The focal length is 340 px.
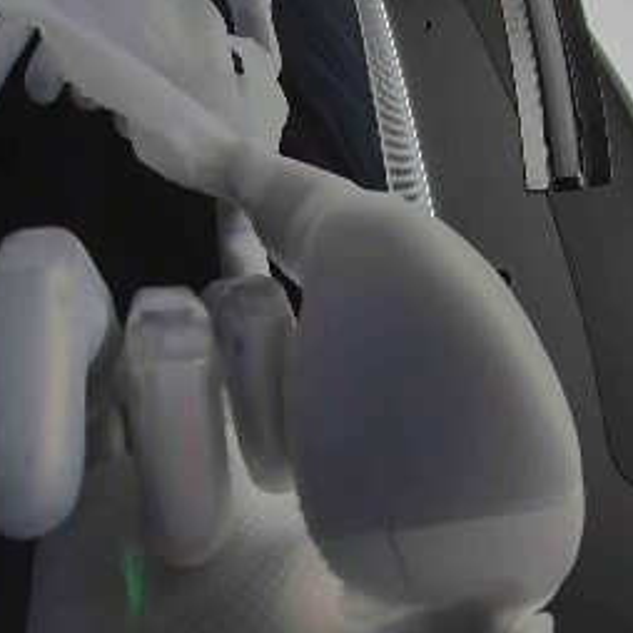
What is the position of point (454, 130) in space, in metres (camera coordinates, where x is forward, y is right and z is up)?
(1.504, 0.710, 0.738)

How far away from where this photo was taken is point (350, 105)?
162.0 centimetres

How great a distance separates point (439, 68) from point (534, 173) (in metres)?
1.57

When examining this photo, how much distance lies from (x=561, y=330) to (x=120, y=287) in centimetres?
138.6

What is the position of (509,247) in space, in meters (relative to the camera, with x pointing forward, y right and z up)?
(1.256, 0.810, 0.210)

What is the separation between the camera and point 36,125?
0.45 metres

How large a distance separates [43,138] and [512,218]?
1.57 metres

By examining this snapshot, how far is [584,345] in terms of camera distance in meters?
1.00

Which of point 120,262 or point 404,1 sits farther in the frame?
point 404,1

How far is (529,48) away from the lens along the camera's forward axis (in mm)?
390

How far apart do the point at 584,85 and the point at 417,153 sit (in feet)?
4.57

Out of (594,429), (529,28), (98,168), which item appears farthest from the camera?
(594,429)

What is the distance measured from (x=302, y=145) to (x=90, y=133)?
79.8 cm

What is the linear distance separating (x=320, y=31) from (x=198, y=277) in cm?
146.2

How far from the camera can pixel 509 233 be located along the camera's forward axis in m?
1.26

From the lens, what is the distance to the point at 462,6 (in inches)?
59.88

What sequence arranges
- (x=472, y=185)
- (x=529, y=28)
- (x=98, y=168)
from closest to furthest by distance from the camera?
(x=529, y=28) → (x=98, y=168) → (x=472, y=185)

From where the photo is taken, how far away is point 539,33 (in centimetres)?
37.3

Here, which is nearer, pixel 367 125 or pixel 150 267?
pixel 150 267

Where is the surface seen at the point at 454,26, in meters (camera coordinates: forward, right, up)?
(1.552, 0.825, 1.334)

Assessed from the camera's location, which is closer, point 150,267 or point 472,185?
point 150,267

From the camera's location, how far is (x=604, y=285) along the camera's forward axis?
96.8cm

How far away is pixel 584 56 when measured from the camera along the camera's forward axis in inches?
12.90
